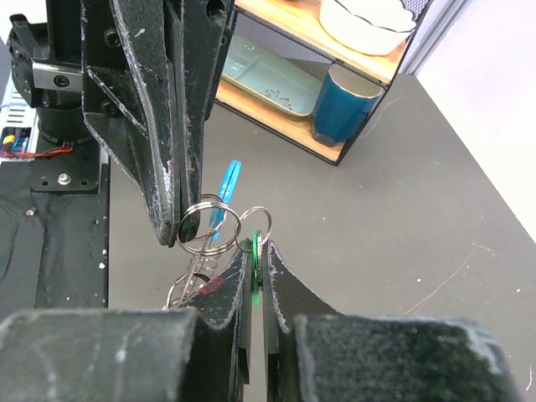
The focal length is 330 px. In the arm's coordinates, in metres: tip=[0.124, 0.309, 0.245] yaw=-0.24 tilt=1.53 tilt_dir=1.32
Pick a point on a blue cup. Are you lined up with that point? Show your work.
Blue cup: pixel (347, 104)
Going straight down, the gripper lands at: (193, 361)
Error right in the picture ≈ 0.161 m
Error up in the picture ≈ 0.323 m
Picture right, in the arm's axes = (cos(yaw), sin(yaw)) = (cos(-0.24), sin(-0.24)) = (0.971, -0.238)
Picture up, in the arm's axes = (-sin(yaw), cos(yaw)) = (0.238, 0.971)
Move = error right × picture right + error up × picture up = 0.161 × (0.971, -0.238) + 0.323 × (0.238, 0.971) = (0.233, 0.275) m
Target = tip + move = (0.124, 0.309) + (0.233, 0.275) = (0.357, 0.584) m
Distance to move = √(0.233² + 0.275²) = 0.360 m
Lined up (within 0.02 m)? 0.360 ≥ 0.02, so no
